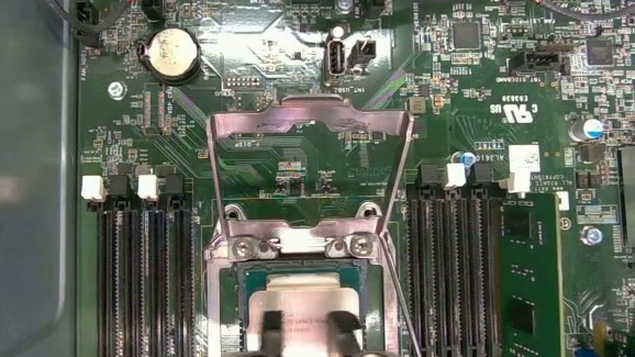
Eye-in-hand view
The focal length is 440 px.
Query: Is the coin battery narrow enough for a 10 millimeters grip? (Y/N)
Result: N
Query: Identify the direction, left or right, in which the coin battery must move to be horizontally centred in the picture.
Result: right
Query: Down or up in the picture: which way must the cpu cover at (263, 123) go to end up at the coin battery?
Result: up
